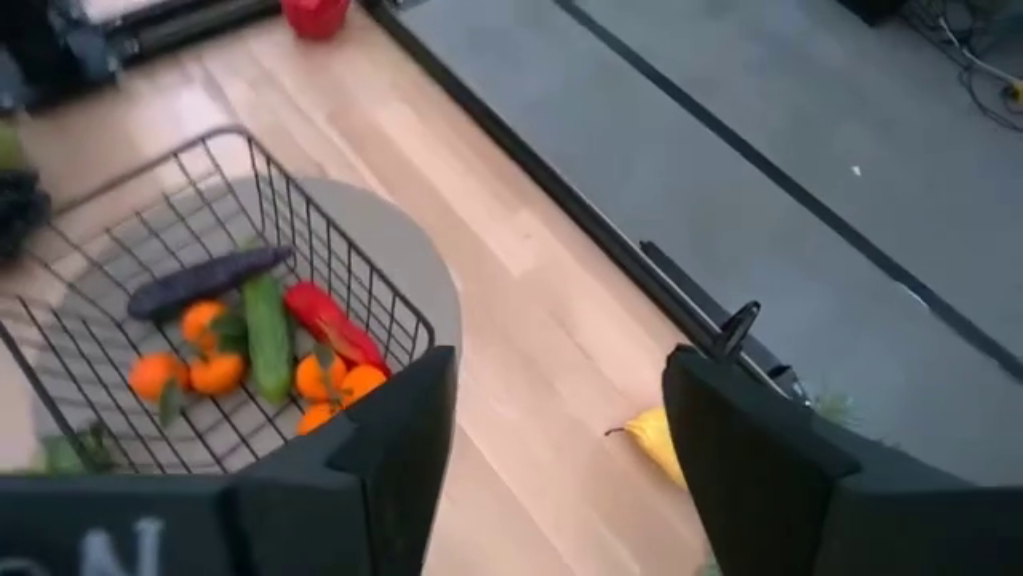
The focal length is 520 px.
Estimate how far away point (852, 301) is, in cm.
148.2
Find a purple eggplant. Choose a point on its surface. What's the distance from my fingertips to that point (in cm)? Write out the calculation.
Where the fingertips would meet: pixel (560, 375), depth ≈ 10.9 cm
Purple eggplant: pixel (208, 279), depth ≈ 46.9 cm
Ahead = object depth - fingertip depth = 46.9 - 10.9 = 36.0 cm
Right of the fingertips ≈ -28.8 cm
Down from the fingertips ≈ -2.7 cm
Straight-line distance = √(ahead² + right² + down²) = √(36.0² + (-28.8)² + (-2.7)²) = 46.2 cm
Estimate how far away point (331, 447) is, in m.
0.064
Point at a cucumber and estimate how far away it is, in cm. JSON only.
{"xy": [272, 357], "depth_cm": 44.7}
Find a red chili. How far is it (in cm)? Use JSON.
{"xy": [310, 304], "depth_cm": 48.0}
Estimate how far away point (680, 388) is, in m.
0.096
